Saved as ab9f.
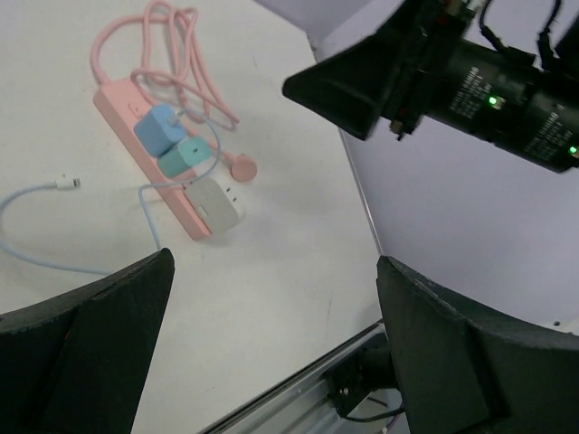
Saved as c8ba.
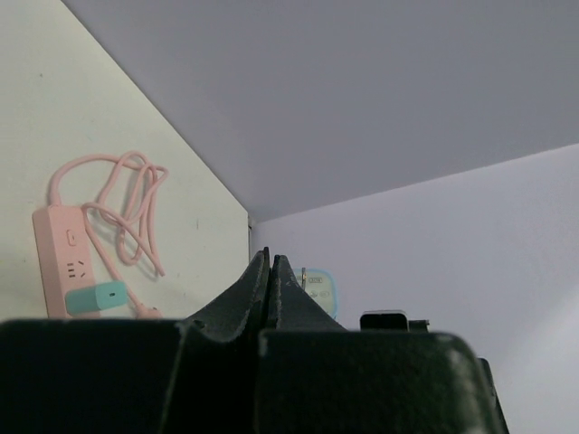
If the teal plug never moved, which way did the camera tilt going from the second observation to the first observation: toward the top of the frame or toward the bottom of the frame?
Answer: toward the bottom of the frame
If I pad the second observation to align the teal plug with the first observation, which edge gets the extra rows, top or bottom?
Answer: bottom
